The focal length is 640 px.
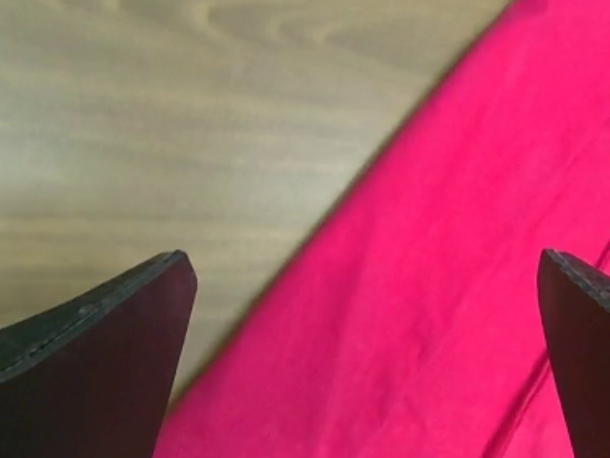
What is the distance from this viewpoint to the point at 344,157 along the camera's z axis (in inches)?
12.07

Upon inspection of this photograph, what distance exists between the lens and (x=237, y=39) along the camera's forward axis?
284mm

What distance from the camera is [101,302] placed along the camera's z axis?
11.5 cm

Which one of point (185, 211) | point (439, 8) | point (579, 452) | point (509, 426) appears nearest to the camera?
point (579, 452)

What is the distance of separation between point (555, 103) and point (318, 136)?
0.150 metres

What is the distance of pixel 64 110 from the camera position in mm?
258

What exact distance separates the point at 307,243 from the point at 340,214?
0.82 inches

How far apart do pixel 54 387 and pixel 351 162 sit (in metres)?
0.226

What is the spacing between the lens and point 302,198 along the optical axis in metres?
0.299

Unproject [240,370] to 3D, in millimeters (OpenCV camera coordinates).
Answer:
(-27, 61, 284)

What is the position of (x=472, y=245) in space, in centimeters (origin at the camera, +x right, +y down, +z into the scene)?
(8.9, 0.9, 33.3)

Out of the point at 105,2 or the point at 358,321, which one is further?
the point at 358,321

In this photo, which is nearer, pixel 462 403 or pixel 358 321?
pixel 358 321

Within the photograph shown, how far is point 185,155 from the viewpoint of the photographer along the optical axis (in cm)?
27.7

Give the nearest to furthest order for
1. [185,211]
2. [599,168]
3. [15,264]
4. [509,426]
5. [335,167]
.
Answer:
[15,264] < [185,211] < [335,167] < [509,426] < [599,168]

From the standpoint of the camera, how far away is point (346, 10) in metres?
0.305

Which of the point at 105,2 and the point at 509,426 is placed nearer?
the point at 105,2

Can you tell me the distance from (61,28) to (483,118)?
0.205m

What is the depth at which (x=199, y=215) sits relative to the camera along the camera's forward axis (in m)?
0.281

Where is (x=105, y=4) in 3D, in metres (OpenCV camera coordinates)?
(-0.080, -0.090, 0.262)

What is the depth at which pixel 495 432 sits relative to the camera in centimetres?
34.5

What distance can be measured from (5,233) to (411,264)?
17.7 cm

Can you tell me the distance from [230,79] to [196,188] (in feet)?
0.165
